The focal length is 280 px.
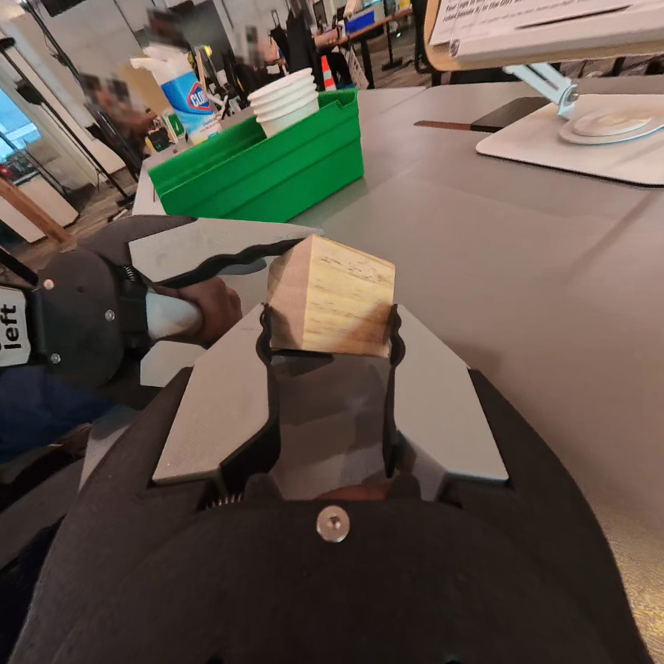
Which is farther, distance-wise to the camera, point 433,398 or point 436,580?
point 433,398

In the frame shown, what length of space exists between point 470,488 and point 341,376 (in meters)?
0.15

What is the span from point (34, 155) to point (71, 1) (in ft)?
18.48

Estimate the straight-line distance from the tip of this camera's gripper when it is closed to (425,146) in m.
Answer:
0.42

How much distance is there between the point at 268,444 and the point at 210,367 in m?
0.04

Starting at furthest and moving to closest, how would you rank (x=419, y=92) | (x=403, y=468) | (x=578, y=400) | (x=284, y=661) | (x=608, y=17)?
(x=419, y=92)
(x=608, y=17)
(x=578, y=400)
(x=403, y=468)
(x=284, y=661)

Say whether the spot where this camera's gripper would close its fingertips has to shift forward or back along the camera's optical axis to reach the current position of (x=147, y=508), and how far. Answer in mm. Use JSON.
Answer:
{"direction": "back", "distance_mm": 98}

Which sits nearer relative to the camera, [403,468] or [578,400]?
[403,468]

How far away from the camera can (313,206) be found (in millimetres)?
413

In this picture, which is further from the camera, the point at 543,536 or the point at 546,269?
the point at 546,269

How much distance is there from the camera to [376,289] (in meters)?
0.14

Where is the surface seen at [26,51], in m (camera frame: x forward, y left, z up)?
(4.193, 4.594, 4.230)

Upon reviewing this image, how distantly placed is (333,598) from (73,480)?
0.55 metres

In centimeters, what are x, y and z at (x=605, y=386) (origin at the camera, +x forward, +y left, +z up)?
(15.0, -14.7, -2.9)

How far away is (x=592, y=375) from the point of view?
155 millimetres

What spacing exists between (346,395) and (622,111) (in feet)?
1.39

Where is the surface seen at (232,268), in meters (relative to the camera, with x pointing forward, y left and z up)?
(0.174, 0.062, 0.039)

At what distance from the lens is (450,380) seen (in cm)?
8.7

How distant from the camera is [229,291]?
21.4 centimetres

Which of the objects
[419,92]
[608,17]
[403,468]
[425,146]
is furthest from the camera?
[419,92]

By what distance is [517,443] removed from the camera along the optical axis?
2.68 inches

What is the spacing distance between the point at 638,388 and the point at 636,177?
212 mm

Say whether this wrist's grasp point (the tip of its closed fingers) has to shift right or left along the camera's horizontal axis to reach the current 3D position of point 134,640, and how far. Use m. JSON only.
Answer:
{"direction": "left", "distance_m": 0.026}

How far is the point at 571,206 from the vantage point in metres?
0.25

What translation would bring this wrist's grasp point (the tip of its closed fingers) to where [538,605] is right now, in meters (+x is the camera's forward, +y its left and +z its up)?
(-0.112, -0.031, -0.055)

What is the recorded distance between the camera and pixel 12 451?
10.19 inches

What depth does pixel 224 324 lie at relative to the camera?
0.20 m
